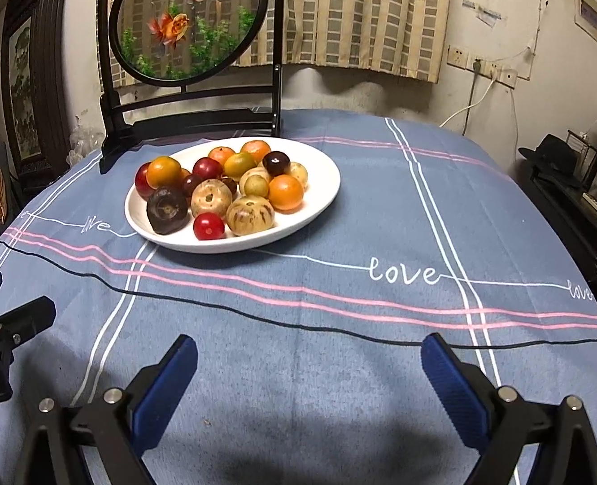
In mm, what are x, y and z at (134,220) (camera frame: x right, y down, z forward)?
(-172, -26, 253)

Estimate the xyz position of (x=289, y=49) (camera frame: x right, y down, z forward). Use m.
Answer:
(-0.043, -0.711, 0.832)

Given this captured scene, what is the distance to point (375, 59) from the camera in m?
0.753

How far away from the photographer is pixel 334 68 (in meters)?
0.914

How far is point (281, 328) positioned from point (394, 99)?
106.4cm

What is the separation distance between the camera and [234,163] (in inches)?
13.03

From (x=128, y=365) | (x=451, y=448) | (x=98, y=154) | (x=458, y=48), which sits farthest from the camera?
(x=458, y=48)

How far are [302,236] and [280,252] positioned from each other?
0.030m

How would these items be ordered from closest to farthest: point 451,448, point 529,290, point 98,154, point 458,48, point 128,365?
point 451,448, point 128,365, point 529,290, point 98,154, point 458,48

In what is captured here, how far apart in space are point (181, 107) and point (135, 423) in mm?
1303

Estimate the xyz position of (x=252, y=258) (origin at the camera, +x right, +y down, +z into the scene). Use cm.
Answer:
(-4.3, 1.5, 25.4)

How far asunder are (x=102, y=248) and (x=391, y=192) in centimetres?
35.6

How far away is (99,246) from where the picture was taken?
0.837 ft

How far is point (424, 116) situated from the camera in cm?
96.7

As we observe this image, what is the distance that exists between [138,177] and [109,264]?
0.353ft

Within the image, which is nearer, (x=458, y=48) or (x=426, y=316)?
(x=426, y=316)

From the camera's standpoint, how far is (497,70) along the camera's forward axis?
751mm

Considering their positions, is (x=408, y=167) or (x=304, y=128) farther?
(x=304, y=128)

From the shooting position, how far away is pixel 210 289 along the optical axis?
227 millimetres

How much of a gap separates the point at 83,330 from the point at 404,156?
1.576 feet

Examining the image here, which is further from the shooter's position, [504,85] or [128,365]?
[504,85]

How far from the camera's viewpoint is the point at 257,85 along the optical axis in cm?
41.7

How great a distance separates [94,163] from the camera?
0.444 m
